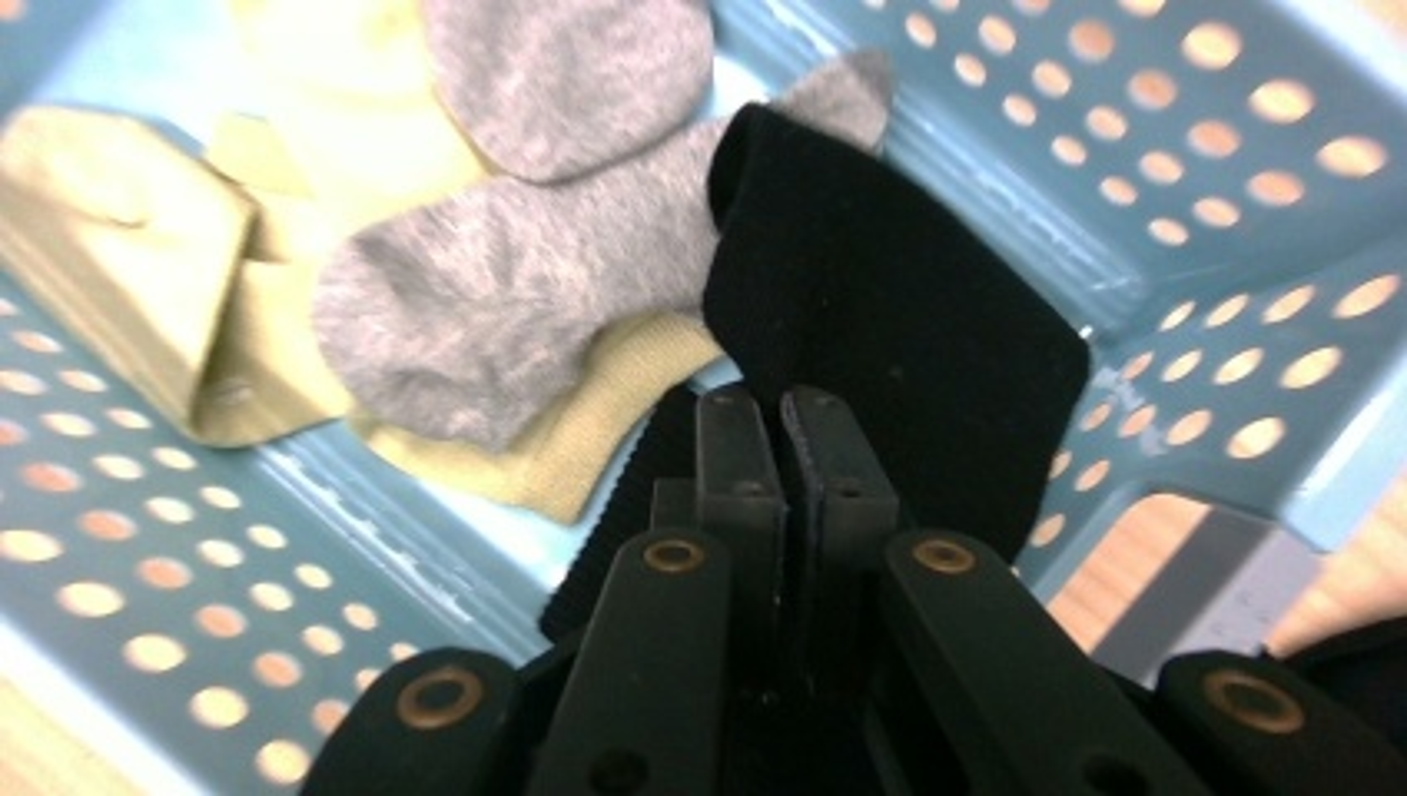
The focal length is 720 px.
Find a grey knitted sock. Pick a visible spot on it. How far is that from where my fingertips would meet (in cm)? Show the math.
Where the fingertips would meet: pixel (759, 439), depth ≈ 11.2 cm
Grey knitted sock: pixel (569, 74), depth ≈ 17.9 cm
Ahead = object depth − fingertip depth = 17.9 − 11.2 = 6.7 cm
Right of the fingertips ≈ -4.2 cm
Down from the fingertips ≈ -8.7 cm
Straight-line distance = √(ahead² + right² + down²) = √(6.7² + (-4.2)² + (-8.7)²) = 11.8 cm
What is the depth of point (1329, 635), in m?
0.187
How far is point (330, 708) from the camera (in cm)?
14.4
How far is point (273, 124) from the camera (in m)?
0.188
